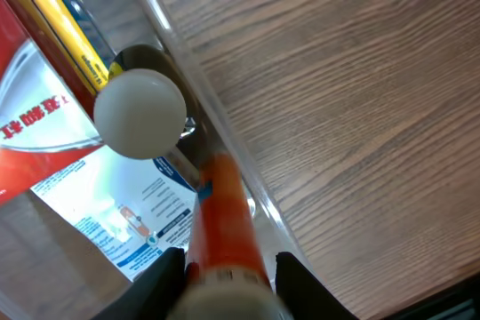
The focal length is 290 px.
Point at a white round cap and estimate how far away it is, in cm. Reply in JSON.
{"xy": [140, 109], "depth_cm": 9.4}
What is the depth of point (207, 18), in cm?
19.0
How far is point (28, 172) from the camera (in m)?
0.142
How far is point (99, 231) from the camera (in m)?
0.184
